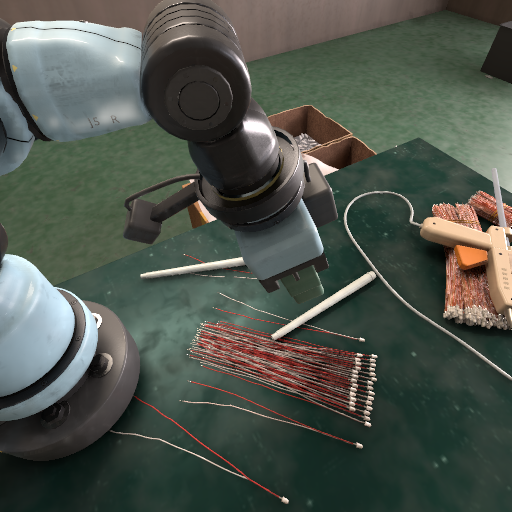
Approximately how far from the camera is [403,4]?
3.16 metres

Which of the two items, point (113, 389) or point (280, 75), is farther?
point (280, 75)

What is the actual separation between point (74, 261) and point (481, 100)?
265.7 centimetres

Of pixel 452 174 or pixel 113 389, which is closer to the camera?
pixel 113 389

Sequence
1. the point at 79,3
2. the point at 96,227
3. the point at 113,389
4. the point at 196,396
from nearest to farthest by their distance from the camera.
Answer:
the point at 113,389 → the point at 196,396 → the point at 96,227 → the point at 79,3

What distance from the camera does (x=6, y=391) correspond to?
0.26 meters

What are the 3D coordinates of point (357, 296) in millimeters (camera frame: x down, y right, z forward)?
(53, 132, 437)

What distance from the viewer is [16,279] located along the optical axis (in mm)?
254

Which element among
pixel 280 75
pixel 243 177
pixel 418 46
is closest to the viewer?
pixel 243 177

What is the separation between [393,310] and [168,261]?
313 mm

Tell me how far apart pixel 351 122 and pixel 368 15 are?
1.69m

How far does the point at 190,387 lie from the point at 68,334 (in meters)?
0.14

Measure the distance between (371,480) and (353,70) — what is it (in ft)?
9.53

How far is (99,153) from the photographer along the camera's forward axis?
200.2cm

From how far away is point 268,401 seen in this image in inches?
14.11

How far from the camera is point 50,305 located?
0.892 ft

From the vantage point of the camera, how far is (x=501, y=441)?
1.074 feet

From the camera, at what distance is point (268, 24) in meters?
2.66

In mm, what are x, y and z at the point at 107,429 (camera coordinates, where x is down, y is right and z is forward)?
(177, -152, 343)

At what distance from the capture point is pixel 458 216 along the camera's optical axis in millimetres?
505

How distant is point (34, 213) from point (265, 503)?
183.0 centimetres

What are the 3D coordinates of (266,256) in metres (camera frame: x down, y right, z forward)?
(0.000, 0.006, 0.207)

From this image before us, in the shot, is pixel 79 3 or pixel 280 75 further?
pixel 280 75
